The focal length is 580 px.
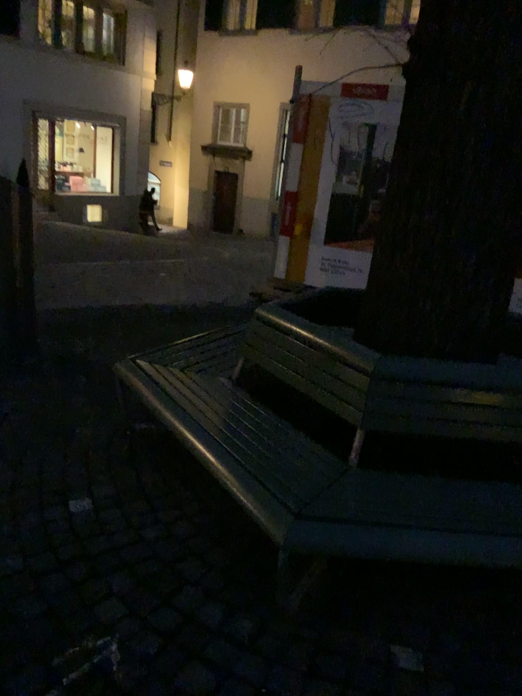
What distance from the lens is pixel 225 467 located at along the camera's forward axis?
6.10 feet

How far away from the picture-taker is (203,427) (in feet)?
6.85

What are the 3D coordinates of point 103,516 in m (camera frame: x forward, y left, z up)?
(2.15, 0.58, -0.66)

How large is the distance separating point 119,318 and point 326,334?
2774 mm

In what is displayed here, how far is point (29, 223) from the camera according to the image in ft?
11.6

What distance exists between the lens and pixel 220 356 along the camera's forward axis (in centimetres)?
307

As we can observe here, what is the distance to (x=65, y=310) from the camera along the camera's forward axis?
475 centimetres

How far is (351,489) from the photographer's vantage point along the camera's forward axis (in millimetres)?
1837

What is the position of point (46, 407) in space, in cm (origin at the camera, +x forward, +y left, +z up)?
(306, 113, -36)

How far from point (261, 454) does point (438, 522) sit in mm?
612

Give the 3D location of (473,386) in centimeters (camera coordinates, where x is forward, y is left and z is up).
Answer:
(201, -74, -16)

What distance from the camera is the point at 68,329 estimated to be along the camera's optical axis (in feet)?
14.3

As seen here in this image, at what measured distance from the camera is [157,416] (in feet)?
7.43

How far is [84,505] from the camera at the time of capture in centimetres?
221
